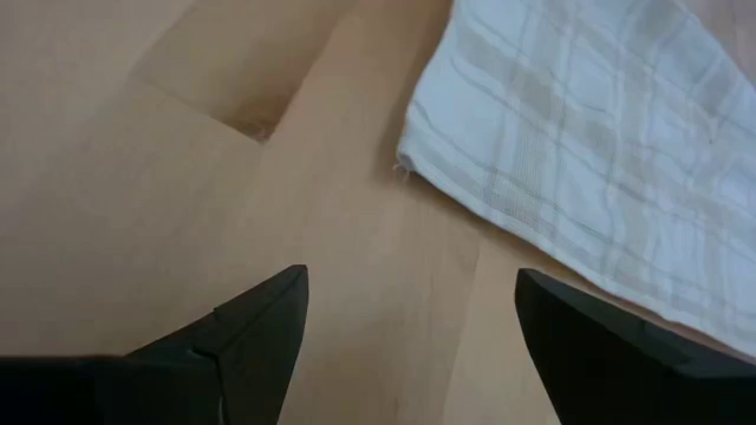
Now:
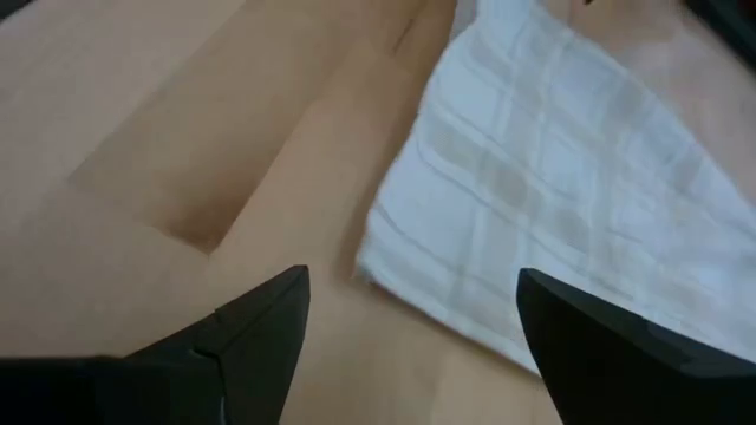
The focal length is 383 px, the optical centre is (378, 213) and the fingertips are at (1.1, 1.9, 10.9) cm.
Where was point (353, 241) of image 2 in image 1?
[394, 133]
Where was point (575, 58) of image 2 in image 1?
out of view
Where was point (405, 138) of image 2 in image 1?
[438, 41]
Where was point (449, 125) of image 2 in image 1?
[477, 34]
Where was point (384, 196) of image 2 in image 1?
[420, 94]
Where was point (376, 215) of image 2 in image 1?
[414, 111]
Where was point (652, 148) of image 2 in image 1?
[682, 65]
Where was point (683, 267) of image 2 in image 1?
[711, 182]
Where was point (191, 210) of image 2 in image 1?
[245, 100]
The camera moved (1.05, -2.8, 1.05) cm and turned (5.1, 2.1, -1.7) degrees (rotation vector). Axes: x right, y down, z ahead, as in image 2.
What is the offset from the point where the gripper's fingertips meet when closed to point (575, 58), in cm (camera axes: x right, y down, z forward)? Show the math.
Same point in image 1: out of view, so can't triangulate
Depth: about 26.8 cm
Right of the camera: about 13.9 cm
Down from the camera: about -11.0 cm
From the fingertips = (right, down, depth) - fingertips = (13.9, -11.0, 26.8) - (1.1, 1.9, 10.9) = (12.8, -12.9, 15.9) cm
If I closed now, would that point be between the fingertips? no
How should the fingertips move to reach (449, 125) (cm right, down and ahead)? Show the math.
Same point in image 1: (477, 34)
Lens distortion: small
Without the rotation = (477, 34) rotated by (-5.1, -2.1, 1.7) degrees = (463, 78)
Shift in y = 78 - 125 = -47 px
Pixels from centre = 78 - 213 = -135 px
Depth = (focal length * move down - pixels from centre * move ahead) / shift = (383 * (-2.8) - (-135) * 1.05) / (-47) = (-1072.4 - (-141.75)) / (-47) = -930.65 / (-47) = 19.8 cm
Right of the camera = (x - centre x) * depth / focal length = (449 - 378) * 19.8 / 383 = 3.7 cm
Down from the camera = (y - centre y) * depth / focal length = (125 - 213) * 19.8 / 383 = -4.5 cm
From the fingertips = (right, down, depth) - fingertips = (3.7, -4.5, 19.8) - (1.1, 1.9, 10.9) = (2.6, -6.4, 8.9) cm
If I closed now, would that point be between the fingertips? no
